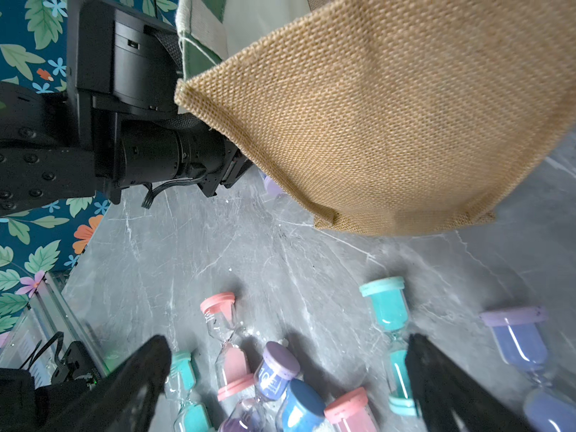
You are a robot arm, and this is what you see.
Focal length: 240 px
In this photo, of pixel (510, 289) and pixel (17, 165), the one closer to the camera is pixel (17, 165).
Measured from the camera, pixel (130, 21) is 14 cm away.
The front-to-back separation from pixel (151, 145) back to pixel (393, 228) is 5 cm.
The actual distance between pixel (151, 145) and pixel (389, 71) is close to 17 cm.
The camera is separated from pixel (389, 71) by 11 cm.
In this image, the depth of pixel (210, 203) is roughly 41 cm.
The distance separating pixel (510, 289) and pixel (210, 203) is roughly 39 cm.
